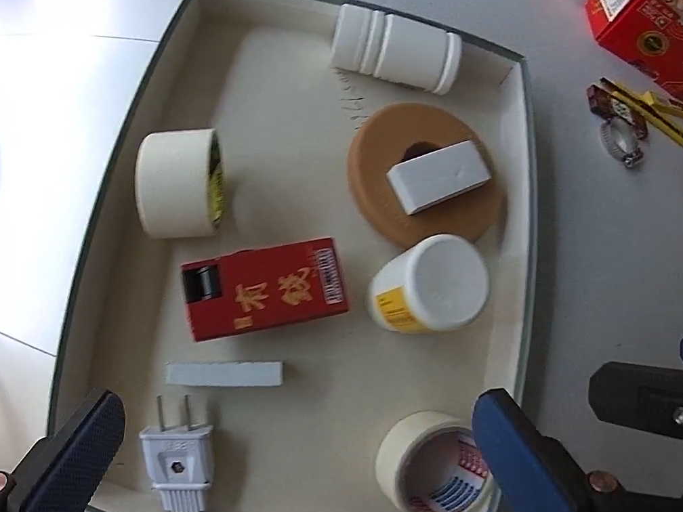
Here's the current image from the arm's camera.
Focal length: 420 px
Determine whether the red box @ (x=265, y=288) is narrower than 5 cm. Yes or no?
yes
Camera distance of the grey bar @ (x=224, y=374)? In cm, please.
approximately 16.1 cm
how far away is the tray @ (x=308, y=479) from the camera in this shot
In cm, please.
approximately 17.8 cm
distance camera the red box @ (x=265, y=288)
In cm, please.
approximately 16.7 cm
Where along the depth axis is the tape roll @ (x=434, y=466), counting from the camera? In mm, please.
approximately 184 mm
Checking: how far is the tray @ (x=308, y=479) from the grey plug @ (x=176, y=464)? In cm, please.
approximately 6.1 cm
